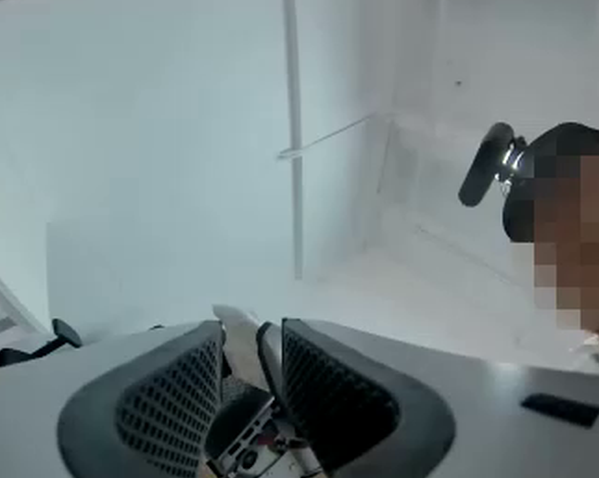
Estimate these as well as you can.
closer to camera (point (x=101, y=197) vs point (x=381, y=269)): point (x=101, y=197)
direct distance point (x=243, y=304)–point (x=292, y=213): 0.82 m
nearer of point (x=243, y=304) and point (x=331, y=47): point (x=331, y=47)
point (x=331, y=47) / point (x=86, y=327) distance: 2.16 m
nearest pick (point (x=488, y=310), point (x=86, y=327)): point (x=86, y=327)
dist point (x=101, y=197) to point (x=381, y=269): 2.55 m
